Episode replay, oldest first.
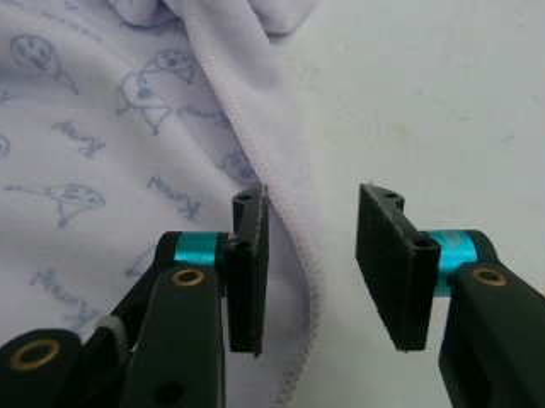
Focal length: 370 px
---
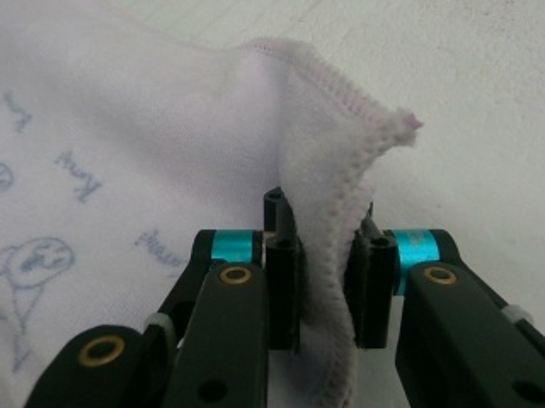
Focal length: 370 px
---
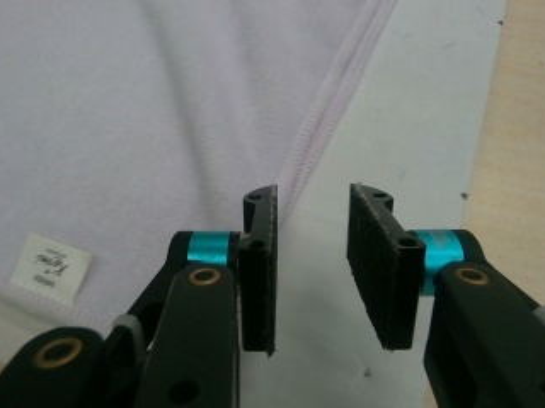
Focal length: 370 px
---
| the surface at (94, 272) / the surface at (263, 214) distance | 8.6cm |
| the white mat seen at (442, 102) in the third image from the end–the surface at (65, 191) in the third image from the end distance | 18.0cm |
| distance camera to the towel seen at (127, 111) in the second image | 14.3cm |
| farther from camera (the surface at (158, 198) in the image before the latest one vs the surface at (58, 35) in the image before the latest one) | The surface at (58, 35) in the image before the latest one |
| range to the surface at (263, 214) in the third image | 8.6cm |
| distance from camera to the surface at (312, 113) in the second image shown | 10.0cm |
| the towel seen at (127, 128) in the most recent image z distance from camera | 18.1cm |
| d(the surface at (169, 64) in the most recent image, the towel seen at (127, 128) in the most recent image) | 5.1cm |
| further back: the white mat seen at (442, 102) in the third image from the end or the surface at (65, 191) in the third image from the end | The white mat seen at (442, 102) in the third image from the end |
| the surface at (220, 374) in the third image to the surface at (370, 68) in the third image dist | 17.9cm |
